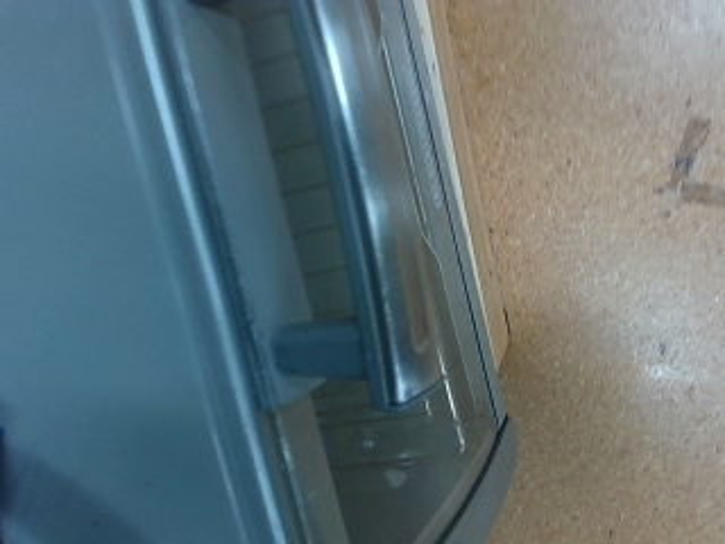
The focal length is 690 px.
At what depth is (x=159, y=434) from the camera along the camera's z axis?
19.3cm

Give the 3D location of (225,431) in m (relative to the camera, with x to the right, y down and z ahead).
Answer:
(-0.040, 0.044, 0.189)

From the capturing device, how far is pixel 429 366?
169 millimetres

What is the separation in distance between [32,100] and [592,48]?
291mm

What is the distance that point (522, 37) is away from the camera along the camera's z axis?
1.262 ft

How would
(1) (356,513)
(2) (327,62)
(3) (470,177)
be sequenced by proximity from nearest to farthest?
(2) (327,62) → (1) (356,513) → (3) (470,177)

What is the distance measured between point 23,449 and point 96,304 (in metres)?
0.054

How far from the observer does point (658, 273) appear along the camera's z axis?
38.4cm

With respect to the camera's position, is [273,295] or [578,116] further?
[578,116]

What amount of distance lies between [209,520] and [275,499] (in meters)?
0.020

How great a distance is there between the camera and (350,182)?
156mm

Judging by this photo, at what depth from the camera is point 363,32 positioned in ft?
0.521

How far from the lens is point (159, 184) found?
0.182m

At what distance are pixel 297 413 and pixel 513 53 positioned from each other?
0.268 meters

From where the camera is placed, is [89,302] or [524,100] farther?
[524,100]

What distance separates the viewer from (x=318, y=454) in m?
0.203

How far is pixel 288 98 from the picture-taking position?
285 millimetres

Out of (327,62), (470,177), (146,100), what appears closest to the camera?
(327,62)

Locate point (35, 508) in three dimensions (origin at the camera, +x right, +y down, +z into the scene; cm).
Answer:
(-10.2, 7.2, 21.0)

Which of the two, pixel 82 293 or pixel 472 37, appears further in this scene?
pixel 472 37

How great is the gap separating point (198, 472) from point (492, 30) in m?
0.296

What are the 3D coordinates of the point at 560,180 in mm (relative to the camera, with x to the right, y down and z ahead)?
(105, -51, 391)

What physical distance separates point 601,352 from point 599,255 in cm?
5.7
